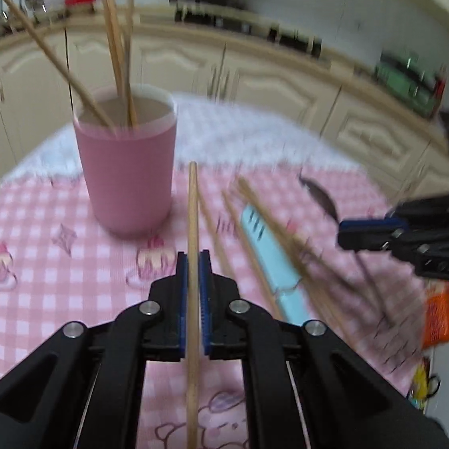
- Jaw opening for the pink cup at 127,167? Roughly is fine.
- Probably around 7cm.
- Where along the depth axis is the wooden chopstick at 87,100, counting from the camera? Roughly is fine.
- Roughly 17cm.
